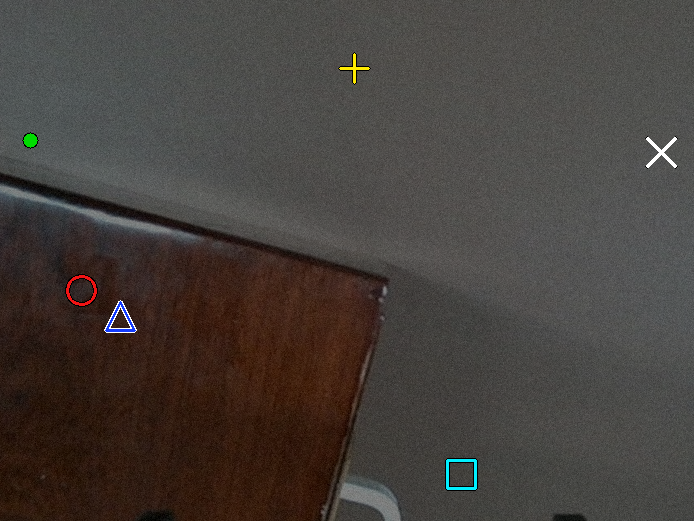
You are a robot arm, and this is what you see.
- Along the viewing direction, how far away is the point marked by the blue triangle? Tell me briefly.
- I'd say 21.6 cm.
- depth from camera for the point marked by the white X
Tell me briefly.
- Looks like 41.1 cm.
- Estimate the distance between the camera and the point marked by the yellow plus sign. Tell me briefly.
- About 42.0 cm from the camera.
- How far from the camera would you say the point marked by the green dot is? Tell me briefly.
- Around 43.3 cm.
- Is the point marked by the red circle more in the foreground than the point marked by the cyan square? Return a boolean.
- true
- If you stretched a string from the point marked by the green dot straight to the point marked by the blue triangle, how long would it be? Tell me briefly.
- It comes to 27.0 cm.
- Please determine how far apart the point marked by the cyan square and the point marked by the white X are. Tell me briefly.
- Approximately 25.5 cm.
